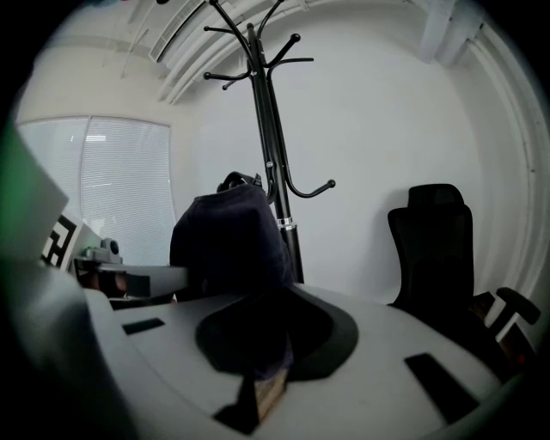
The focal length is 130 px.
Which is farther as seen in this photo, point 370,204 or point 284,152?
point 370,204

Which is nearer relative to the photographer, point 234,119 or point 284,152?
point 284,152

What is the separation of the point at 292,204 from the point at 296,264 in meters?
0.692

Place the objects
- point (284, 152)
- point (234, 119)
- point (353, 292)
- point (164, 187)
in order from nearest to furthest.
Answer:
point (284, 152), point (353, 292), point (234, 119), point (164, 187)

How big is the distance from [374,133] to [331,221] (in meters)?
0.622

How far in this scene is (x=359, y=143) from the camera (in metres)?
0.648

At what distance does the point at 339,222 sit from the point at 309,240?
0.246 meters

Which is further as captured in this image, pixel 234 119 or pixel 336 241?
pixel 234 119

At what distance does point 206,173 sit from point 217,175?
215 mm

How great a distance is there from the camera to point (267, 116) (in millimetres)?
235

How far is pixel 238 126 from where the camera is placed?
1.059 m

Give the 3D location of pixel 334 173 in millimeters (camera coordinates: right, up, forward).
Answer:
(360, 283, 754)

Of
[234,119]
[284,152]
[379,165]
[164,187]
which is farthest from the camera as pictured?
[164,187]

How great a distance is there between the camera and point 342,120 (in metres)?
0.662

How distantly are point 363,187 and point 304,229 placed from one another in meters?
0.479

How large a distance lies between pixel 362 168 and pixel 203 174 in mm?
1572

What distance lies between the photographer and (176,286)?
10.3 centimetres

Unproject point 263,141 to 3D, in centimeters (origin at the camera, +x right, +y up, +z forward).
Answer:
(-2.9, 15.8, 24.3)

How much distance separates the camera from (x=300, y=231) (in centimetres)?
93.1

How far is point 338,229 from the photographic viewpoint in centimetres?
80.3

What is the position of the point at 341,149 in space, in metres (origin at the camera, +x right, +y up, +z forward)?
(0.400, 0.430, 0.706)

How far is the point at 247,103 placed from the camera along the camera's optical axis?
0.973 meters

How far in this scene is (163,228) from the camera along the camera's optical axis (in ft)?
4.184
